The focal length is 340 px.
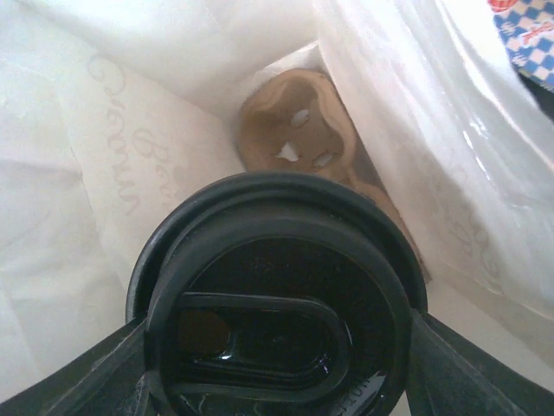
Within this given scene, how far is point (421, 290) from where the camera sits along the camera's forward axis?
100 mm

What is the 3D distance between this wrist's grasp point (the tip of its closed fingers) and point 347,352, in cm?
1.9

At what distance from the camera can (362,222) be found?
9.7 centimetres

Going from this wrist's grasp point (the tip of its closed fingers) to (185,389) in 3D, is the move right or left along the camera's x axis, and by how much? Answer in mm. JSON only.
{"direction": "left", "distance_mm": 25}

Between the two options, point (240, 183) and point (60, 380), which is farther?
point (240, 183)

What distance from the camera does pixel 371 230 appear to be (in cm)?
9.8

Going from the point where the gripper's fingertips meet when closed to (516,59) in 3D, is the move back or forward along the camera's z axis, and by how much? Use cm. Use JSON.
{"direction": "forward", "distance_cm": 21.2}

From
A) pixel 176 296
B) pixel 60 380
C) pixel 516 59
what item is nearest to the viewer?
pixel 60 380

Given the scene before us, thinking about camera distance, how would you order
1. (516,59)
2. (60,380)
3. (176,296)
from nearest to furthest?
(60,380) → (176,296) → (516,59)

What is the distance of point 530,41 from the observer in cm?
30.6

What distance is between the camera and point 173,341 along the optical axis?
0.278 feet

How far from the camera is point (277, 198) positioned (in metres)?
0.10

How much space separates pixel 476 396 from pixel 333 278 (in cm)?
3.8

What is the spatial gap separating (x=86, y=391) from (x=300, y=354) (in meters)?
0.05

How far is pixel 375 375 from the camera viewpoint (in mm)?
91

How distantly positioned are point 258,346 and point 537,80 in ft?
1.18

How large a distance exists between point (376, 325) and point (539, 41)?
14.03 inches

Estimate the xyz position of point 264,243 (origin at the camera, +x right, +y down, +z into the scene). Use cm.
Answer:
(-0.2, 0.9, 8.5)

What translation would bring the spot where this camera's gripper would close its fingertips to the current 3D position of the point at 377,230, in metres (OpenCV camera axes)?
(0.027, -0.027, 0.002)

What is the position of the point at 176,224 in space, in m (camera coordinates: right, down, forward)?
(-0.028, 0.004, 0.097)

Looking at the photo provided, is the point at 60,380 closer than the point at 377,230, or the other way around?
the point at 60,380

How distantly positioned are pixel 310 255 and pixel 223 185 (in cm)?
3.1

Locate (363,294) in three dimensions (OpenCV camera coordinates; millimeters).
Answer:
(23, 22, 88)

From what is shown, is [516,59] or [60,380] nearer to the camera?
[60,380]

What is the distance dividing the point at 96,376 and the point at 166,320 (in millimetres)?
20

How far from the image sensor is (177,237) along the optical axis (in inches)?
3.87

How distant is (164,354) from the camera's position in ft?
0.27
